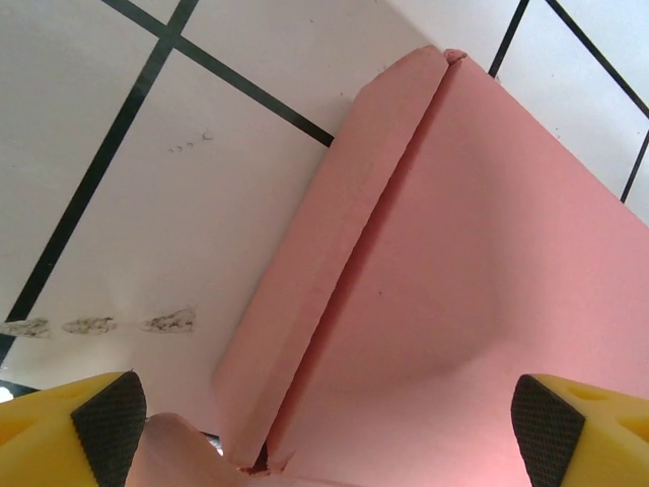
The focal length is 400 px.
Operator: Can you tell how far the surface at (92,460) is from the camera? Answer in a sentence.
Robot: Seen from the camera, the surface at (92,460) lies at a depth of 7.5 centimetres.
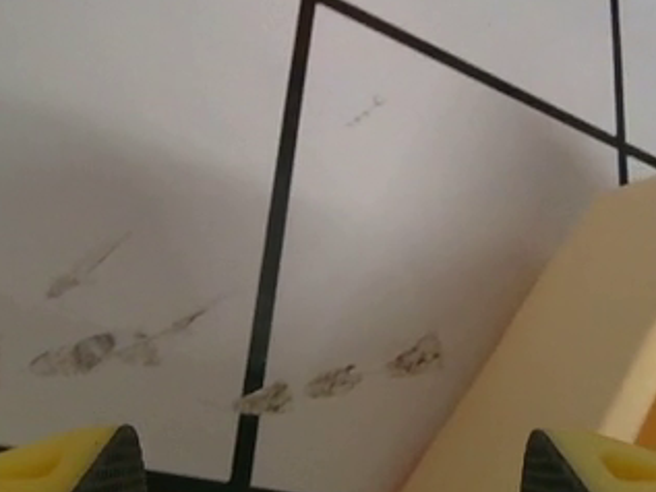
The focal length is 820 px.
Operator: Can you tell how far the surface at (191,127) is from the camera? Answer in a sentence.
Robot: Seen from the camera, the surface at (191,127) lies at a depth of 14.5 centimetres.
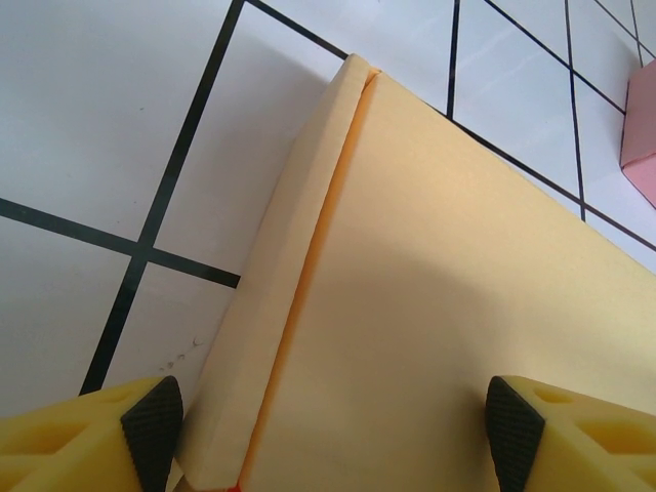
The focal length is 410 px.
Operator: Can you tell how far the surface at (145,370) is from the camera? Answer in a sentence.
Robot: Seen from the camera, the surface at (145,370) lies at a depth of 9.8 centimetres.
